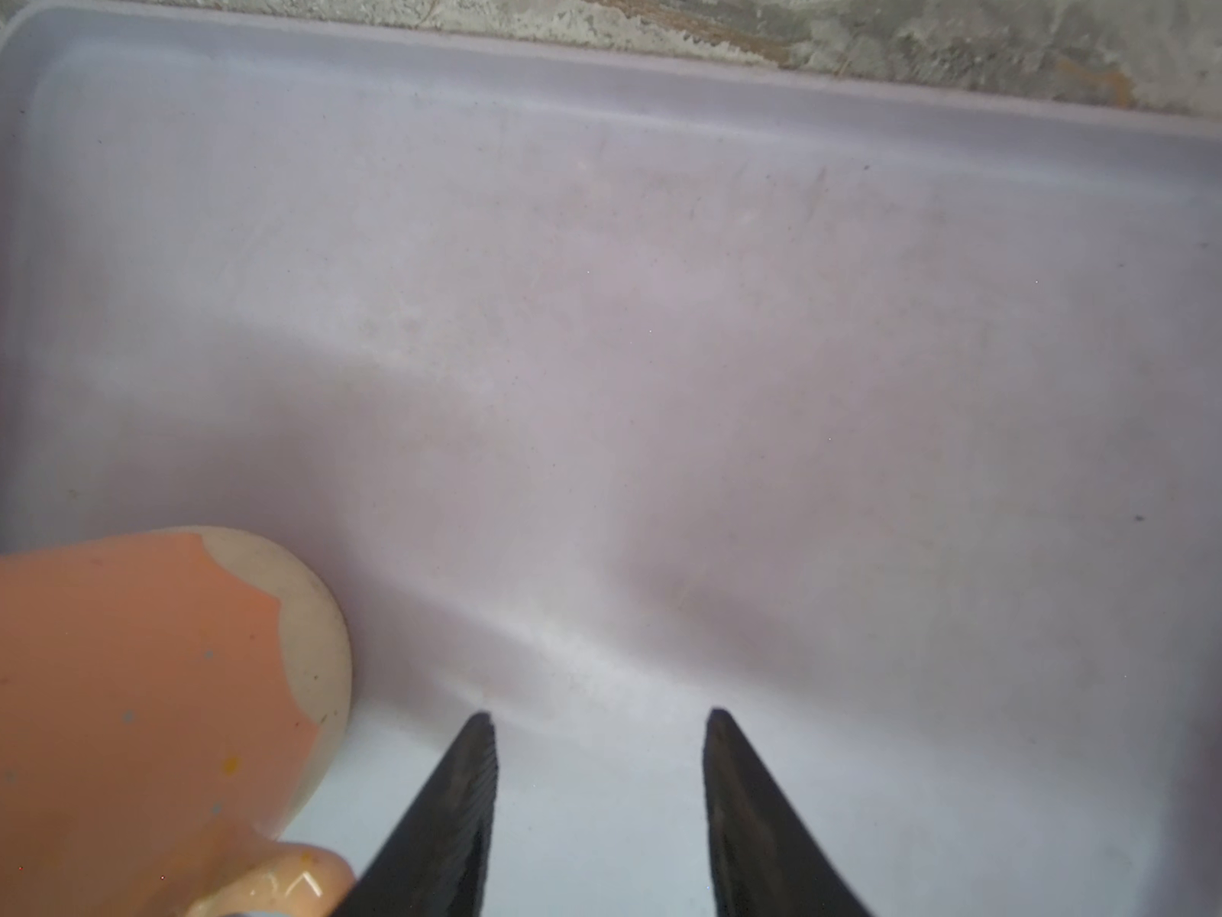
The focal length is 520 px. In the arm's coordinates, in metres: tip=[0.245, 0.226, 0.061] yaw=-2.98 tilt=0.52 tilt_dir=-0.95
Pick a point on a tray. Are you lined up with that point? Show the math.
Tray: pixel (653, 318)
Spot straight below the gripper: (632, 642)
Gap right in the image ≈ 0.006 m
Gap up in the image ≈ 0.081 m
Image right, in the arm's axes = (cos(yaw), sin(yaw)) = (cos(-2.98), sin(-2.98)) = (-0.987, -0.161)
Image up, in the arm's axes = (-sin(yaw), cos(yaw)) = (0.161, -0.987)
Move = gap right * image right + gap up * image up = 0.006 * (-0.987, -0.161) + 0.081 * (0.161, -0.987) = (0.007, -0.081) m
New position = tip + move = (0.245, 0.226) + (0.007, -0.081) = (0.252, 0.145) m
Length of the move = sqrt(0.007^2 + (-0.081)^2) = 0.081 m
Lined up (within 0.02 m)? 0.081 >= 0.02, so no
